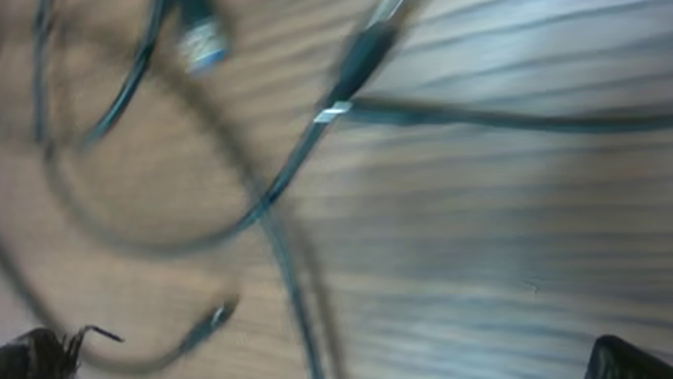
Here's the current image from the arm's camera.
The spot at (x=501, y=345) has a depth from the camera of 7 in.
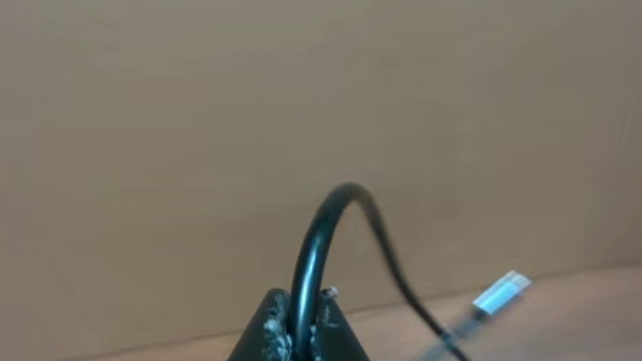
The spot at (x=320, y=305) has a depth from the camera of 3 in.
